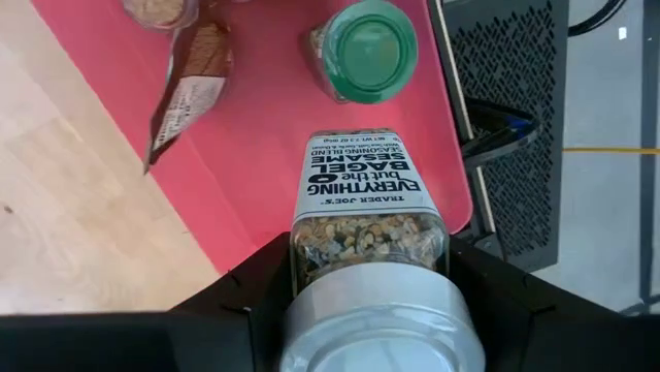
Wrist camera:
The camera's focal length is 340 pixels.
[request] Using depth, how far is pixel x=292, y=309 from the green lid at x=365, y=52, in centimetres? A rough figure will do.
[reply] 12
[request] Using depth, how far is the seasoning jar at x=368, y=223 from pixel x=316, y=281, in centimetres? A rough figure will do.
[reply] 2
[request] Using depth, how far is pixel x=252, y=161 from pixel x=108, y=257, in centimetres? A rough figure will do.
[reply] 15
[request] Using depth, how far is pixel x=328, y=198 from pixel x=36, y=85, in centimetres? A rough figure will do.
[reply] 25
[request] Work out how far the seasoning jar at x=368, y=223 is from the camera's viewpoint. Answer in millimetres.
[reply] 82
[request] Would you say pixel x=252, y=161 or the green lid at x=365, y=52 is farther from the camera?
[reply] pixel x=252, y=161
